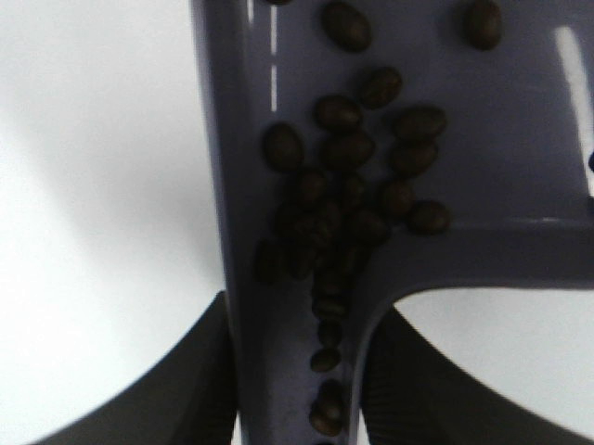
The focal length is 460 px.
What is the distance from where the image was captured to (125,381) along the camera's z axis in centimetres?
16.1

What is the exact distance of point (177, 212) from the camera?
12.6cm

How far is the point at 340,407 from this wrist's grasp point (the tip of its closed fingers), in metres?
0.03

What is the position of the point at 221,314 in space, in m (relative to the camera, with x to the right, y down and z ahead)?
(-0.016, 0.025, 0.102)

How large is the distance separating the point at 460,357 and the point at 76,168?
12.1 cm

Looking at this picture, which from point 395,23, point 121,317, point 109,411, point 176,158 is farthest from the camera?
point 121,317

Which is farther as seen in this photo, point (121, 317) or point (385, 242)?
point (121, 317)

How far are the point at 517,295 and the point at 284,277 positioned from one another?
0.06 m

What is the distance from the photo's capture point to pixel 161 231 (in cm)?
13.0

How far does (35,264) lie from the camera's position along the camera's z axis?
14.4 centimetres

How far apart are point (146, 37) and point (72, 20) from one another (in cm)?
1.7

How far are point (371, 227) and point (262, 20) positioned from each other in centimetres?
5.2

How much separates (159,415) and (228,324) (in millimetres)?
34

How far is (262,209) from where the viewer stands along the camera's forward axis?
11.1 centimetres

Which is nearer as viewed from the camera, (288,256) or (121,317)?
(288,256)

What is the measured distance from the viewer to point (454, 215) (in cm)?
11.1

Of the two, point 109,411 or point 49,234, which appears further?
point 49,234

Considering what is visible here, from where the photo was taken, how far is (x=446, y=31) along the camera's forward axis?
9.4 centimetres

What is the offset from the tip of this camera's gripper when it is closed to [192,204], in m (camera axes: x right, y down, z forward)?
(-0.028, -0.031, 0.004)

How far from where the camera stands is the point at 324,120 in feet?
0.33

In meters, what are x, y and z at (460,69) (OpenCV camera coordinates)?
(0.035, -0.028, 0.097)

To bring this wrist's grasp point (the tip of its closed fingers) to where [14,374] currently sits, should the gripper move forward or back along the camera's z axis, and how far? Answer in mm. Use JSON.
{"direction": "forward", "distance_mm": 49}

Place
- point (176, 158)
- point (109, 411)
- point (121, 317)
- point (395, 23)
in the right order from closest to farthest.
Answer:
point (109, 411) < point (395, 23) < point (176, 158) < point (121, 317)

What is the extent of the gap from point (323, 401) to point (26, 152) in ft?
0.35

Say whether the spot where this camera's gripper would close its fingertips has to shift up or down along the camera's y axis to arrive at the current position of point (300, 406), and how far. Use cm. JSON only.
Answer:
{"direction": "down", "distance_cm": 2.6}

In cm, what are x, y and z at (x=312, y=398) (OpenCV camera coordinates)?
(0.5, 5.5, 12.8)

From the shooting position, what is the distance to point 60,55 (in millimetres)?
111
